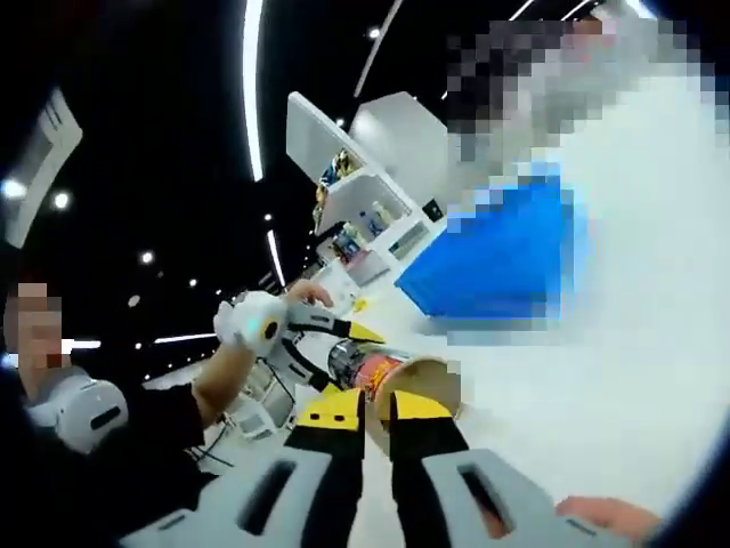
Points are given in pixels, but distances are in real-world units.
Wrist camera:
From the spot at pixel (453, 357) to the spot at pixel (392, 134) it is 3.18 meters.
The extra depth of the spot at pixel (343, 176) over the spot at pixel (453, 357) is 1.09 meters.
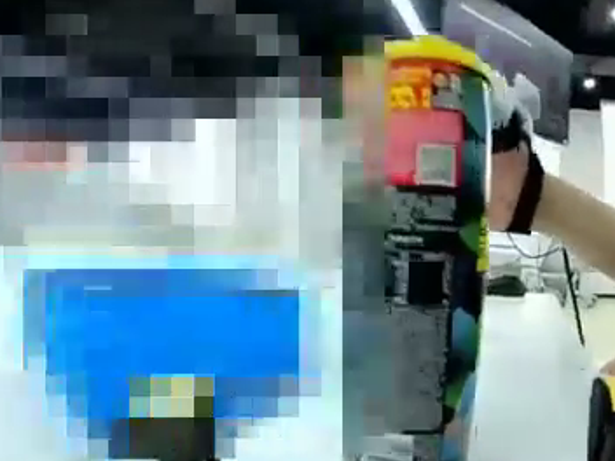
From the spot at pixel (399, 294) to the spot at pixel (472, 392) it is 0.06 meters.
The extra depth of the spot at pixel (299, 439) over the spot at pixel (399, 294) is 0.07 meters.
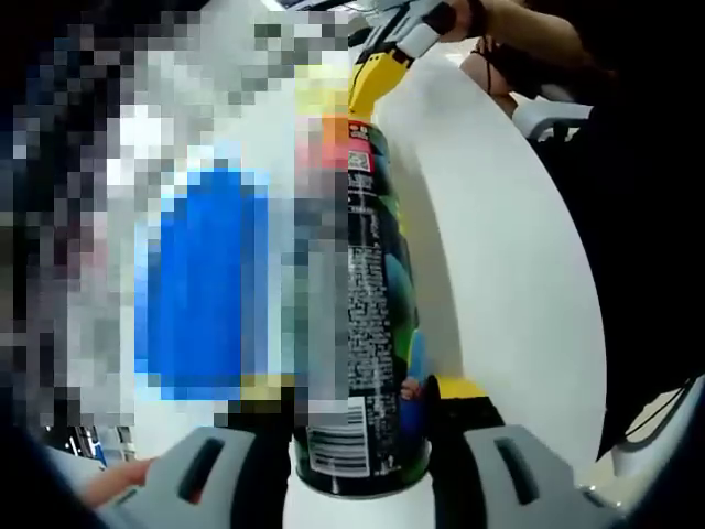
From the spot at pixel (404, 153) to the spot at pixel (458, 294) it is 0.13 meters.
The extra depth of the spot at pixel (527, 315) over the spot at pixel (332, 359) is 0.03 meters.
